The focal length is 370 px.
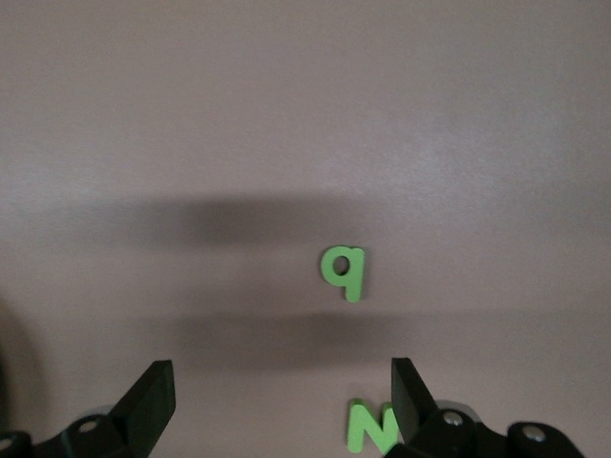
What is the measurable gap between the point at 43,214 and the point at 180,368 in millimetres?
130

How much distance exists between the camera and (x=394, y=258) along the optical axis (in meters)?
0.219

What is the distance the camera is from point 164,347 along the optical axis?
0.763ft

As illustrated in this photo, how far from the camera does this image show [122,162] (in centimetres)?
22.3

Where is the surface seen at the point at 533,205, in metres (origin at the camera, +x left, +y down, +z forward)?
(-0.130, -0.014, 0.211)

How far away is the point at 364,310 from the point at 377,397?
2.20 inches

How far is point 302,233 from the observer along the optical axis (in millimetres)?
221

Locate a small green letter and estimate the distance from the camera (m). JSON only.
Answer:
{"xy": [344, 272], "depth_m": 0.221}

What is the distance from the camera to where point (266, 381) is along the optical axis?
0.231 m

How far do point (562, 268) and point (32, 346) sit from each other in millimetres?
333

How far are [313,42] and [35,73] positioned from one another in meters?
0.169

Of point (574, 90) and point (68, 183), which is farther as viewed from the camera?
point (68, 183)

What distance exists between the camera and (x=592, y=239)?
0.211 metres

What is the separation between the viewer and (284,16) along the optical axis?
0.688 feet

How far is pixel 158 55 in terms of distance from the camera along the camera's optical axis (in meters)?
0.216

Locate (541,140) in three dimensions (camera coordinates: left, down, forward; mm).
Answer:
(-133, -51, 207)

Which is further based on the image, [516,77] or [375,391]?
[375,391]
